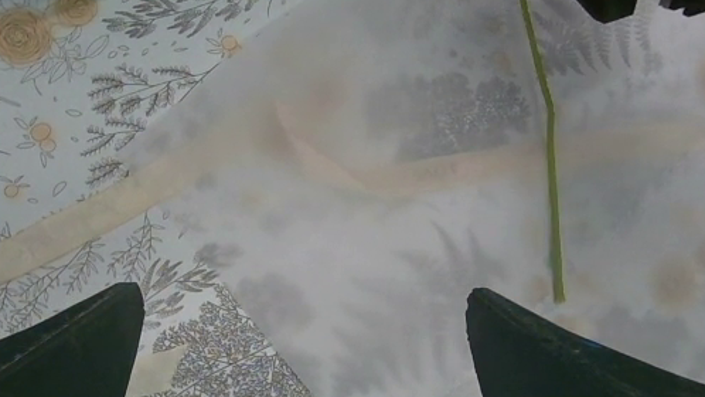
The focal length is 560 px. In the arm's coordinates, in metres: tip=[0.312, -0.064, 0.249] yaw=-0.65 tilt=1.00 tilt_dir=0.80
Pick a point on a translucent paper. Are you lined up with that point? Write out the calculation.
Translucent paper: pixel (373, 186)
Where the gripper would land, going straight down: (243, 295)
Offset right in the image ~ 0.089 m
Offset up in the image ~ 0.078 m
Image right, in the arm's axes = (cos(yaw), sin(yaw)) = (cos(-0.65), sin(-0.65)) = (0.796, -0.605)
Image up, in the arm's axes = (-sin(yaw), cos(yaw)) = (0.605, 0.796)
Move = offset right * image right + offset up * image up = 0.089 * (0.796, -0.605) + 0.078 * (0.605, 0.796) = (0.118, 0.008) m
New position = tip + move = (0.312, -0.064) + (0.118, 0.008) = (0.430, -0.056) m
Length of the move = sqrt(0.118**2 + 0.008**2) = 0.118 m
Lined up (within 0.02 m)? 0.118 >= 0.02, so no
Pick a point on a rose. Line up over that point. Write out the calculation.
Rose: pixel (17, 33)
Where the gripper would land, going straight down: (243, 295)
Offset right in the image ~ -0.153 m
Offset up in the image ~ 0.170 m
Image right, in the arm's axes = (cos(yaw), sin(yaw)) = (cos(-0.65), sin(-0.65)) = (0.796, -0.605)
Image up, in the arm's axes = (-sin(yaw), cos(yaw)) = (0.605, 0.796)
Move = offset right * image right + offset up * image up = -0.153 * (0.796, -0.605) + 0.170 * (0.605, 0.796) = (-0.019, 0.228) m
New position = tip + move = (0.312, -0.064) + (-0.019, 0.228) = (0.293, 0.164) m
Length of the move = sqrt((-0.019)**2 + 0.228**2) = 0.229 m
Lined up already (within 0.02 m)? 0.229 >= 0.02, so no
